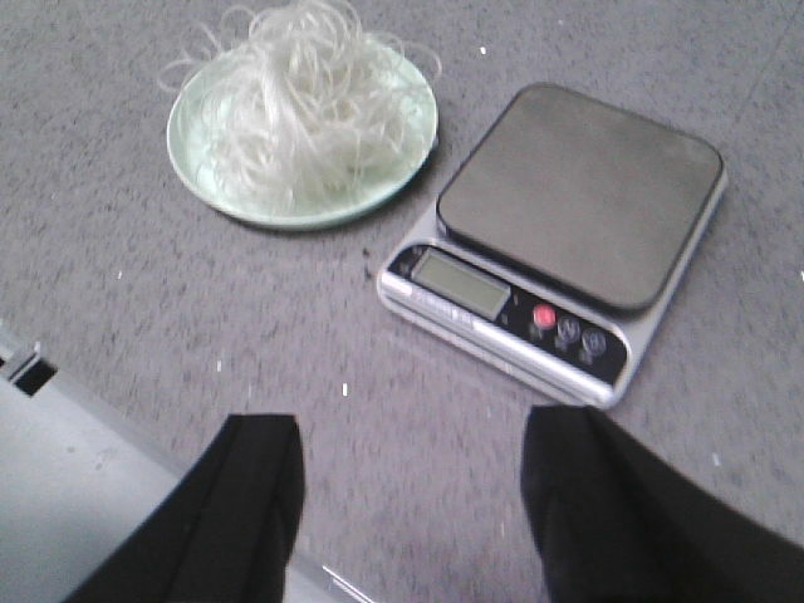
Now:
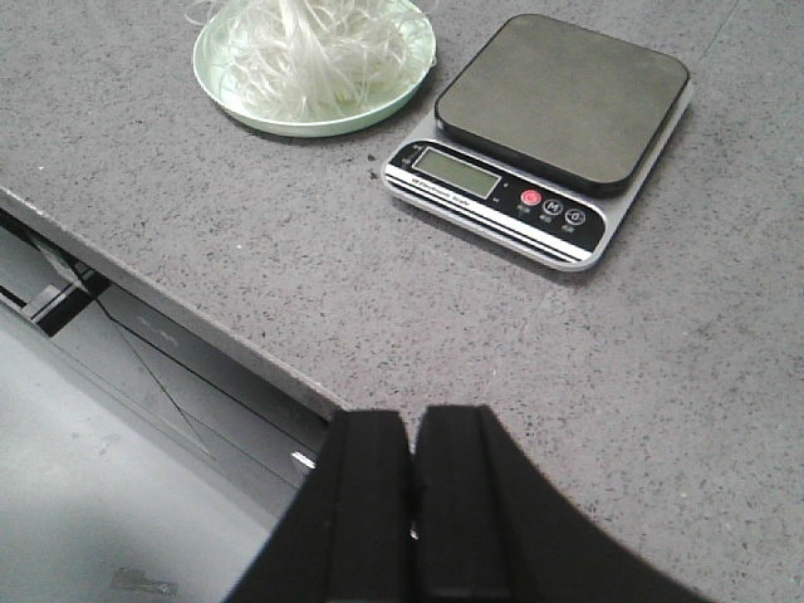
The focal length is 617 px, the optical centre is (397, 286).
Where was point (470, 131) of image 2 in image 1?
[475, 236]
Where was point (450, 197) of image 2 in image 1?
[453, 318]
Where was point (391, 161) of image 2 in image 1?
[388, 267]
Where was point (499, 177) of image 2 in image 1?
[508, 292]
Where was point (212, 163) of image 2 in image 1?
[190, 261]
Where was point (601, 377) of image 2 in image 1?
hidden
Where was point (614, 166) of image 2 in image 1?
[639, 283]
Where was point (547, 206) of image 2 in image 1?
[562, 330]
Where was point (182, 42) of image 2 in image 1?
[158, 104]
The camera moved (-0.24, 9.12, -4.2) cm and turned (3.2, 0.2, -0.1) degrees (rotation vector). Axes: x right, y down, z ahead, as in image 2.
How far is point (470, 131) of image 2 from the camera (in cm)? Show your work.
In image 1: (475, 236)
Lens distortion: small
Corrected for the turn = (475, 236) rotated by (-3.2, -0.2, 0.1) degrees = (473, 271)
Parallax in y = 271 - 131 = 140 px
Pixels from centre = 271 - 286 = -15 px
Depth = (focal length * move down - pixels from centre * move ahead) / parallax = (617 * 9.12 - (-15) * (-4.2)) / 140 = (5627.04 - 63) / 140 = 5564.04 / 140 = 39.7 cm
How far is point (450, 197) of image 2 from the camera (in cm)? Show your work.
In image 1: (453, 318)
Lens distortion: small
Corrected for the turn = (453, 318) rotated by (-3.2, -0.2, 0.1) degrees = (451, 353)
Parallax in y = 353 - 197 = 156 px
Pixels from centre = 353 - 286 = 67 px
Depth = (focal length * move down - pixels from centre * move ahead) / parallax = (617 * 9.12 - 67 * (-4.2)) / 156 = (5627.04 - (-281.4)) / 156 = 5908.44 / 156 = 37.9 cm
